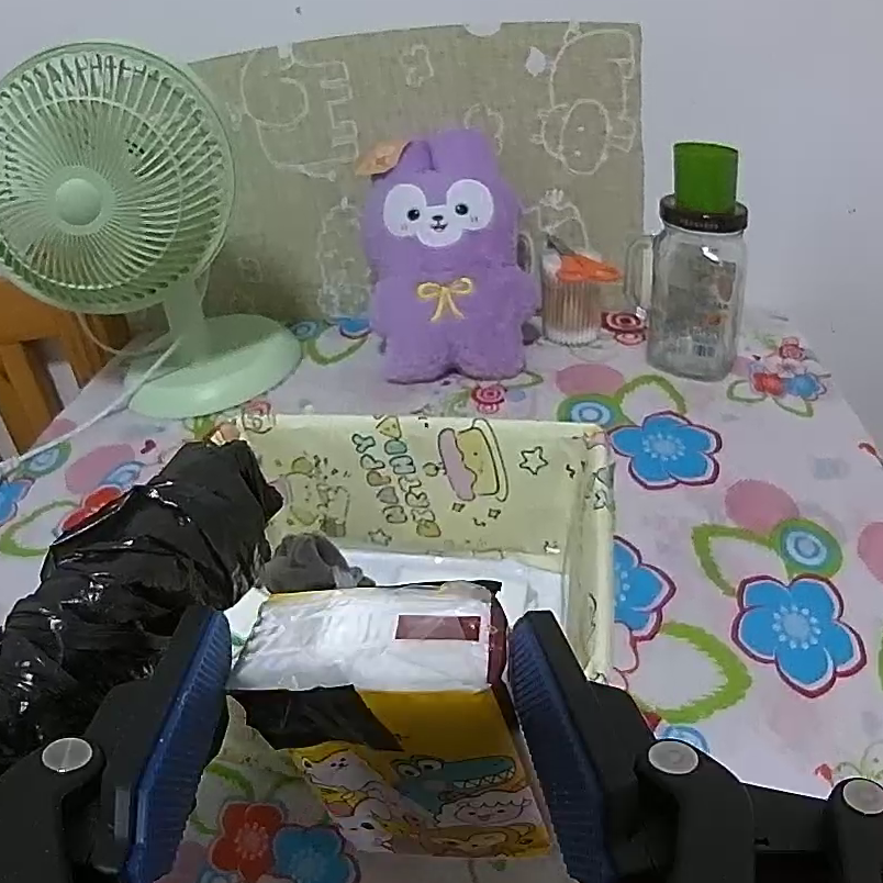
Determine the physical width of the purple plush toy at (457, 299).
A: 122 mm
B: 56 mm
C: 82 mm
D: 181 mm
A
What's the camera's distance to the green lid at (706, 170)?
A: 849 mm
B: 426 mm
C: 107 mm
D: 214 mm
B
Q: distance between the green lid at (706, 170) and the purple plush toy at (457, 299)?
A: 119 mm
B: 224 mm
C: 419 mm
B
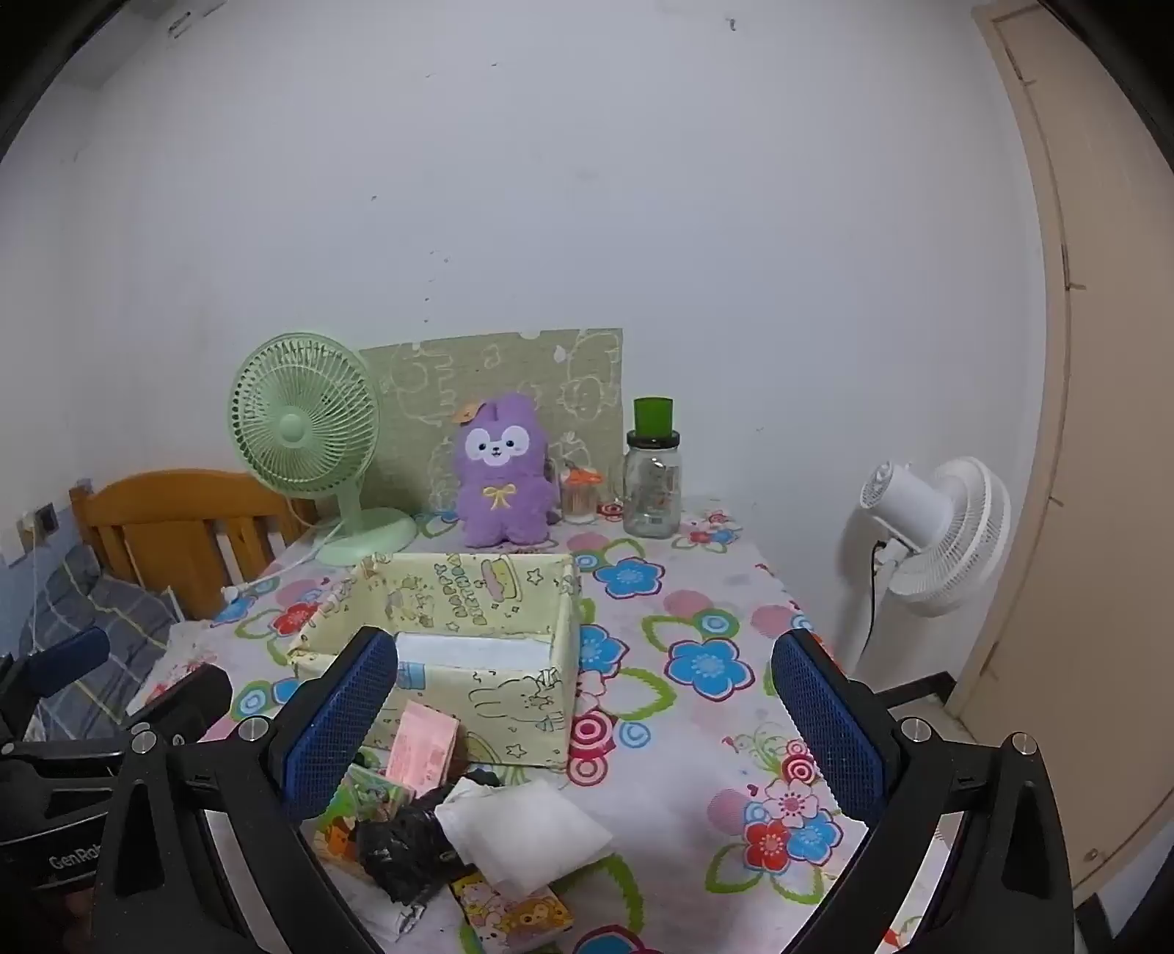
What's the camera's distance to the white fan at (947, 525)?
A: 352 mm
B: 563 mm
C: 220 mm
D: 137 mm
B
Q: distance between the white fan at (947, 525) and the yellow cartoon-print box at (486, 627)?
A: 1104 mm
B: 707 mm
B
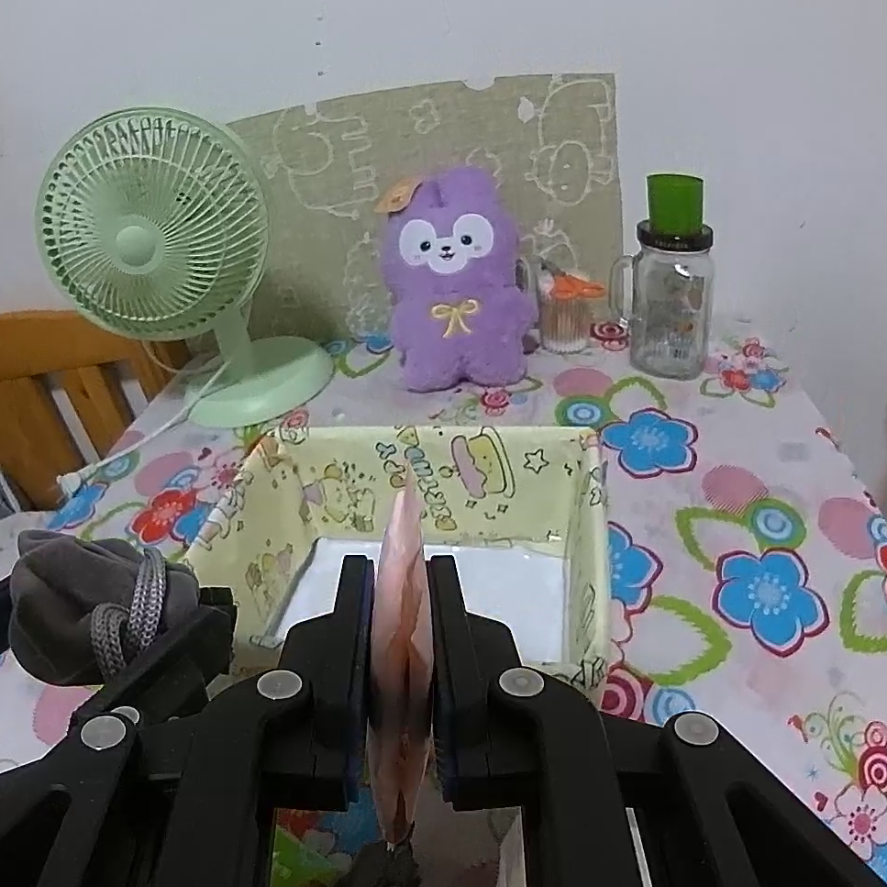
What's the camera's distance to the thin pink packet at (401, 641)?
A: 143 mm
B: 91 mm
B
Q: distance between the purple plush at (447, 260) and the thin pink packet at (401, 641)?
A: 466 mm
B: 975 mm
A
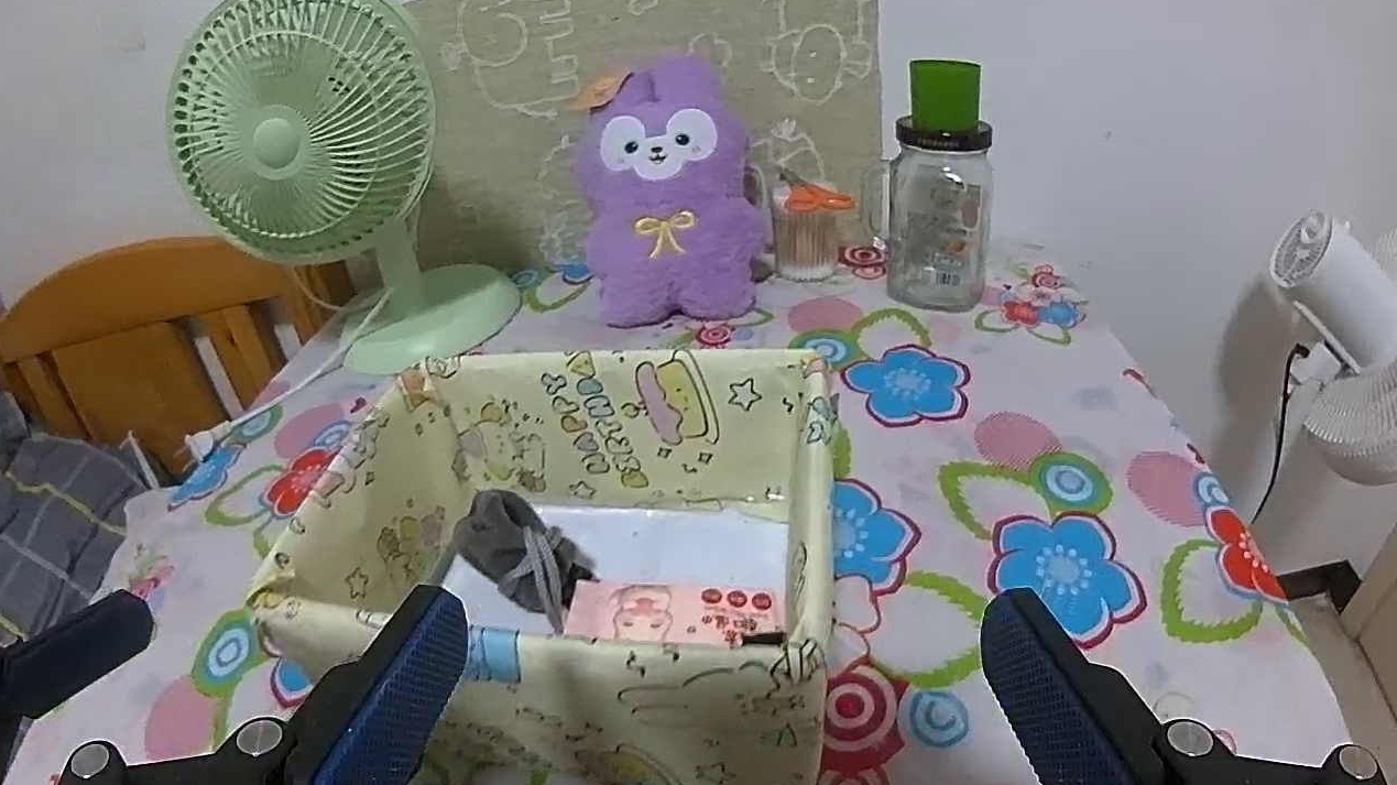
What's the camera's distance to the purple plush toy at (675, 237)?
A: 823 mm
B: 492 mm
B
